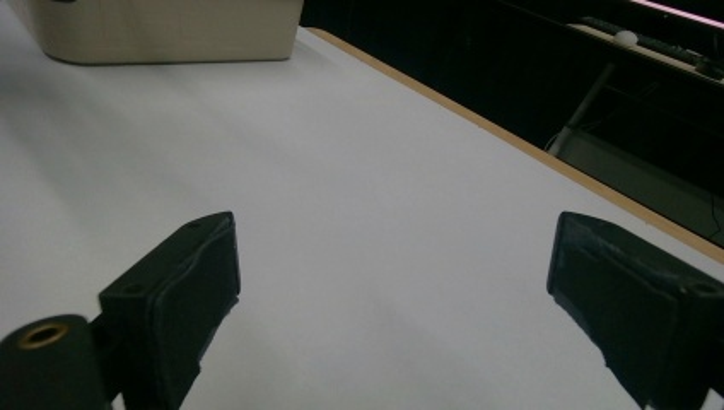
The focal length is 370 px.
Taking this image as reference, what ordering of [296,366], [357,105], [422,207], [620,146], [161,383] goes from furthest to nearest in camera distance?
[620,146] → [357,105] → [422,207] → [296,366] → [161,383]

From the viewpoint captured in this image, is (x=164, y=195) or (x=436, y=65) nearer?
(x=164, y=195)

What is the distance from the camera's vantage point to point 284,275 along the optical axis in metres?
0.197

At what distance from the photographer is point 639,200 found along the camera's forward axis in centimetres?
152.5

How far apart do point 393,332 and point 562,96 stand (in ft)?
5.616

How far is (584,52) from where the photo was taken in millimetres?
986

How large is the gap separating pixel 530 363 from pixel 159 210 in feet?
0.719

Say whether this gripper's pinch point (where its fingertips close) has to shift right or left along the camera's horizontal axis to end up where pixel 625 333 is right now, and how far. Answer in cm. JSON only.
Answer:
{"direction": "right", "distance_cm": 4.4}

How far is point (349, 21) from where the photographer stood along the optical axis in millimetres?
1514

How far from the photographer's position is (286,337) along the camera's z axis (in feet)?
0.556

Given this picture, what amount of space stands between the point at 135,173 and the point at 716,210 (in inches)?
73.46

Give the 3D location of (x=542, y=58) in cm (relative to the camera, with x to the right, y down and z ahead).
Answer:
(78.0, -63.0, 159.2)

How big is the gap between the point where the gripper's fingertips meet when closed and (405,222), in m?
0.152

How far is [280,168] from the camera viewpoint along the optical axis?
0.273m

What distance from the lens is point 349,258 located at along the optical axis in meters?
0.219

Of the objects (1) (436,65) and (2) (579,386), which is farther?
(1) (436,65)

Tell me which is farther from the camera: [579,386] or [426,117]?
[426,117]

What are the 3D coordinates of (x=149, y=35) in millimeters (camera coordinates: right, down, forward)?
(-189, -152, 329)

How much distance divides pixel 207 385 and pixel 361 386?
63 mm

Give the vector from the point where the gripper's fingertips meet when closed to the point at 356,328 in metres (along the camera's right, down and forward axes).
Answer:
(-0.011, 0.055, 0.071)

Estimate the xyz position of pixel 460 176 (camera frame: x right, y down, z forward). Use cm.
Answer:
(9.0, -2.6, 33.9)

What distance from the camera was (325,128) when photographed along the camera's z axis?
13.40 inches

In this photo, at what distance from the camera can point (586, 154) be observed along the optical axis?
5.159 ft

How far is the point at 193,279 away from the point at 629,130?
1.871 m

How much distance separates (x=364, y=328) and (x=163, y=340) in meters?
0.133

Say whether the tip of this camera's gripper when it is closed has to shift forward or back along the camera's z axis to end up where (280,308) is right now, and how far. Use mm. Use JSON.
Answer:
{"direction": "forward", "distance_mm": 69}

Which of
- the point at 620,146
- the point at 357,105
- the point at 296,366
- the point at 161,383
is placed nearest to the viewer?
the point at 161,383
